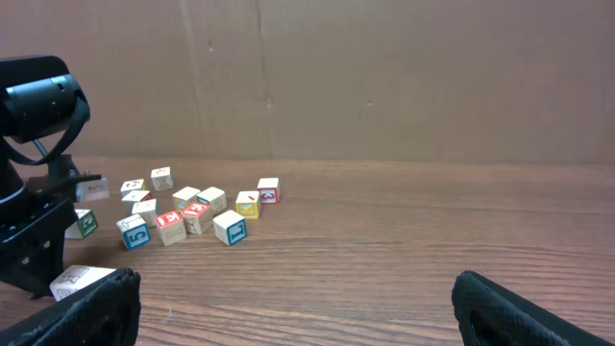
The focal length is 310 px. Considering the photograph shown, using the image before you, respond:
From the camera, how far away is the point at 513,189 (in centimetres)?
49.6

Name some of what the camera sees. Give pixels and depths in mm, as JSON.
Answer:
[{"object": "cardboard wall", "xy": [384, 77], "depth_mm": 552}]

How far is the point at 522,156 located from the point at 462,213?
9.39 inches

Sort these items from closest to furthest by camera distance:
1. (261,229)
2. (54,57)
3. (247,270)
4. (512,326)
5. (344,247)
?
(512,326) < (54,57) < (247,270) < (344,247) < (261,229)

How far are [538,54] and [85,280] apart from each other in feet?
2.293

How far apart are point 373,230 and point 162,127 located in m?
0.500

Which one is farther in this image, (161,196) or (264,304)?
(161,196)

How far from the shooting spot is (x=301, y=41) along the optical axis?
548mm

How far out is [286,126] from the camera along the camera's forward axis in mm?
620

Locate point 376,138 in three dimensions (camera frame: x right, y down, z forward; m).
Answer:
(0.138, -0.064, 0.603)

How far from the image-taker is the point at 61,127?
28.9cm

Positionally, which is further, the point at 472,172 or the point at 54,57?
the point at 472,172

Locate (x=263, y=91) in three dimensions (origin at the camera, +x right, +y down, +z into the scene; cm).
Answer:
(-7.8, -15.3, 59.7)

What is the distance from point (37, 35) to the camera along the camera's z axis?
24.52 inches

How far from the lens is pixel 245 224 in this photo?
0.410 m

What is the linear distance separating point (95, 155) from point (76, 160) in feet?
0.129

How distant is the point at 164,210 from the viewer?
1.592 ft

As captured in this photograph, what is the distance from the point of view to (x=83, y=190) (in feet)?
1.104
